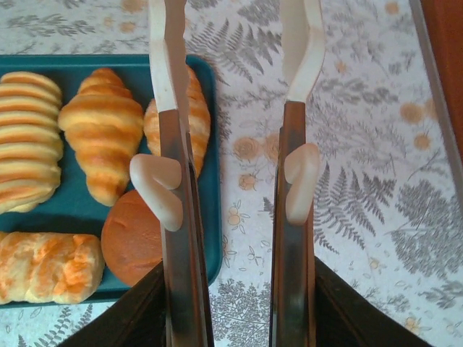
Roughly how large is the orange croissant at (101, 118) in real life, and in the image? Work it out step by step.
Physical size ~ 11.5 cm
Endpoints: (83, 80), (129, 179)
Size in the image = sqrt((129 - 83)**2 + (179 - 80)**2) = 109 px
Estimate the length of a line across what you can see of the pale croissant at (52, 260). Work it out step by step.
Physical size ~ 5.6 cm
Endpoints: (52, 233), (52, 301)
Size in the image = 301 - 233 = 68 px
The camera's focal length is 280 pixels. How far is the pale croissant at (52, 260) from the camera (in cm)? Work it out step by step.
Depth = focal length * physical size / size in the image = 280 * 5.6 / 68 = 23.1 cm
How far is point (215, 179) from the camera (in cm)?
30.2
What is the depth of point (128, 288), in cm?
27.2
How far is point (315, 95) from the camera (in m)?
0.348
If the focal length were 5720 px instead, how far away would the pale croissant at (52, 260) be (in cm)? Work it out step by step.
Depth = focal length * physical size / size in the image = 5720 * 5.6 / 68 = 471.1 cm
